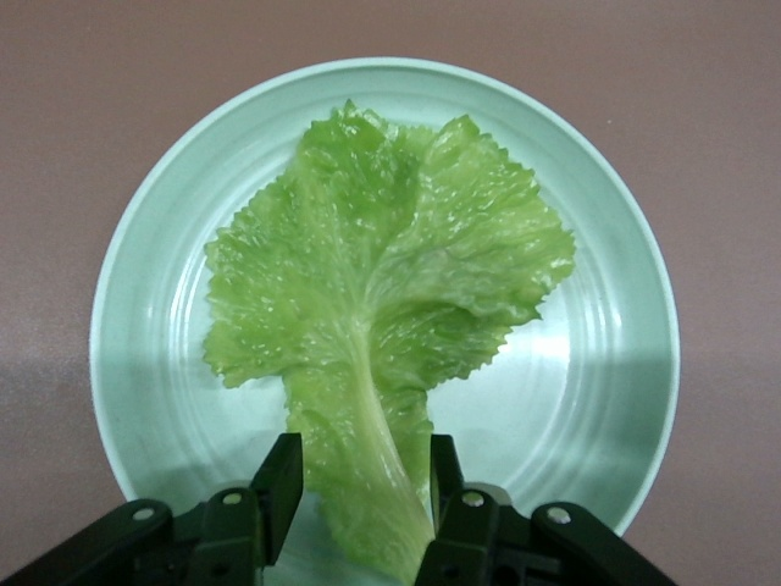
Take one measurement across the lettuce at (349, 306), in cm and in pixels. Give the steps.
Physical span ≈ 10.8 cm
Edges: (211, 236), (474, 370)
Span in the image = √((474 - 211)² + (370 - 236)²) = 295 px
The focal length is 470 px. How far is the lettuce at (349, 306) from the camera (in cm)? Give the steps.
Depth = focal length · physical span / span in the image = 470 · 10.8 / 295 = 17.2 cm
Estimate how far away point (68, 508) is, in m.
0.16
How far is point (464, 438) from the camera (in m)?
0.18
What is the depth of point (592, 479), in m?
0.17
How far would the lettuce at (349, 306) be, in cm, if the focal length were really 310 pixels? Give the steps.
Depth = focal length · physical span / span in the image = 310 · 10.8 / 295 = 11.3 cm
